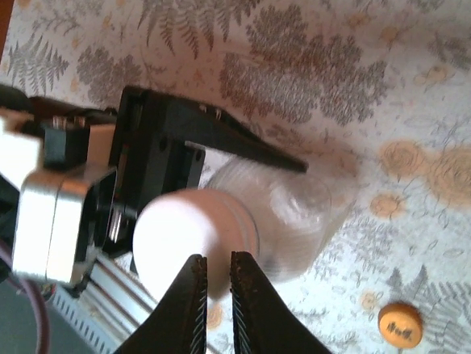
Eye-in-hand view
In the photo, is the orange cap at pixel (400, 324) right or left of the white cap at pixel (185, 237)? right
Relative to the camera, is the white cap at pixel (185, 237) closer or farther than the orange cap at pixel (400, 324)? closer
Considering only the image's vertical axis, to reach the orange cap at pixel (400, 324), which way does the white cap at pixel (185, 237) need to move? down
